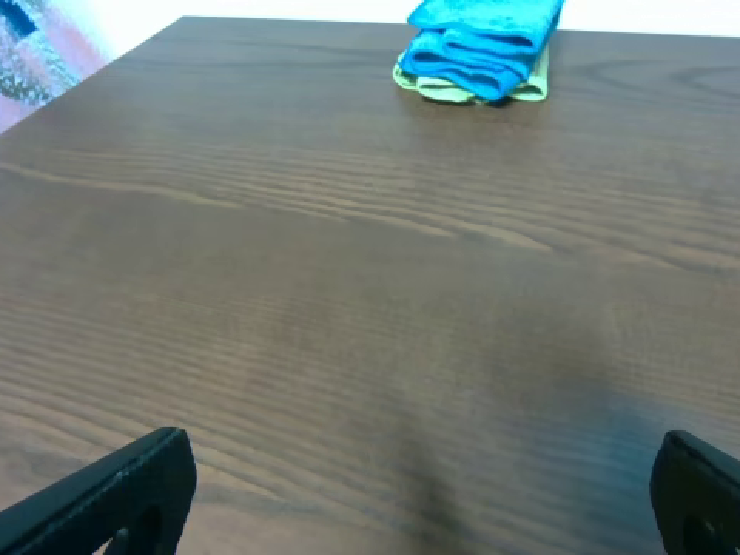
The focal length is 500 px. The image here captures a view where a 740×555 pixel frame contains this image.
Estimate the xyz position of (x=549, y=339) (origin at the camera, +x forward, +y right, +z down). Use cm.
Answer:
(25.8, 9.6, 3.3)

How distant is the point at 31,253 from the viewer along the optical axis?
36.8 cm

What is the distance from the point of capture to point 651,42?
47.8 centimetres

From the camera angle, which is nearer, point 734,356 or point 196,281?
point 734,356

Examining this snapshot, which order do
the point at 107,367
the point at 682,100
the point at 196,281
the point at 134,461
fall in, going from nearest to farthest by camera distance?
the point at 134,461 < the point at 107,367 < the point at 196,281 < the point at 682,100

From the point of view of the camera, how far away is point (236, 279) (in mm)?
322

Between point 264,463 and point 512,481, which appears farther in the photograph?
point 264,463

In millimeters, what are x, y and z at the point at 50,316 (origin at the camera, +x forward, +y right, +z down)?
(322, -193, 24)

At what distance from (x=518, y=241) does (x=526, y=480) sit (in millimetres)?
152

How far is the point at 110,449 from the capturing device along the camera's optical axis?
25.3cm

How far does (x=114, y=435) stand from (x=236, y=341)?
73 mm

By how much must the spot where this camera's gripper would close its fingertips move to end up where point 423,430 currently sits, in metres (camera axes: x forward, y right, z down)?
(0.140, 0.017, 0.038)

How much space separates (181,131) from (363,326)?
0.29 meters

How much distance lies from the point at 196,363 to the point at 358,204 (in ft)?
0.50

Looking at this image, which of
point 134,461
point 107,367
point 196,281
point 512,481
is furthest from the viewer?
point 196,281

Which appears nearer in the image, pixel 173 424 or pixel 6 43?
pixel 173 424

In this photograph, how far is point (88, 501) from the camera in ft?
0.23

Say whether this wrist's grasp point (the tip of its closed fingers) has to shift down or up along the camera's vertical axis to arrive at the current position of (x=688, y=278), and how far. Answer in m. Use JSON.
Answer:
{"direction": "up", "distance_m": 0.033}

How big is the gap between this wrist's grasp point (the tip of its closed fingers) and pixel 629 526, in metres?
0.15

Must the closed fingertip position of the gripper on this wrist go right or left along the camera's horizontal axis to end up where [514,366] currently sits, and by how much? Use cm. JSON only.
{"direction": "right", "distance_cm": 6.5}

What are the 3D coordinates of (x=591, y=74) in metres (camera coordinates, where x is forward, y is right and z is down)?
(0.446, 0.206, -0.189)

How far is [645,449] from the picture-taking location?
0.21 m

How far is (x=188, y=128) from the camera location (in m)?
0.47

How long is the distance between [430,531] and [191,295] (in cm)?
19.9

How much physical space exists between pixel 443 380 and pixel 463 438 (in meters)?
0.03

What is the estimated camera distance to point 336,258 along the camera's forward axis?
12.73 inches

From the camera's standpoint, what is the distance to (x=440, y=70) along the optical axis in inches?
16.58
